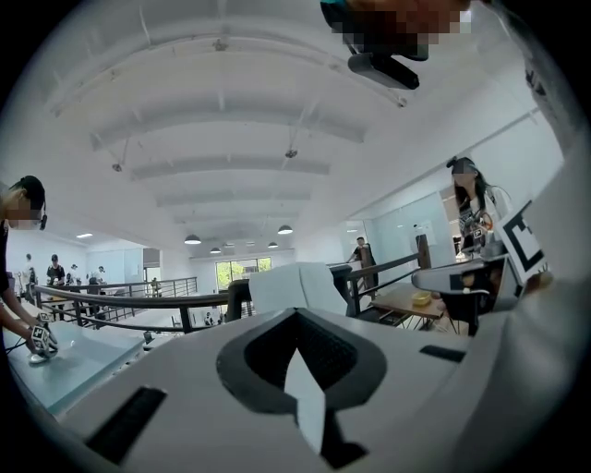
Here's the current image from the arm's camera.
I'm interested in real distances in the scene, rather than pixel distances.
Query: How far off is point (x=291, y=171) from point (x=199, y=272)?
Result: About 20.9 ft
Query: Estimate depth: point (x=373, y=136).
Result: About 7.6 ft
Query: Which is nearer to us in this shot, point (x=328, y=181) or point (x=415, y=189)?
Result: Point (x=415, y=189)
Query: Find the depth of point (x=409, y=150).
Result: About 5.7 ft
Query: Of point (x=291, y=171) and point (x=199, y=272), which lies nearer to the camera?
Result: Point (x=291, y=171)
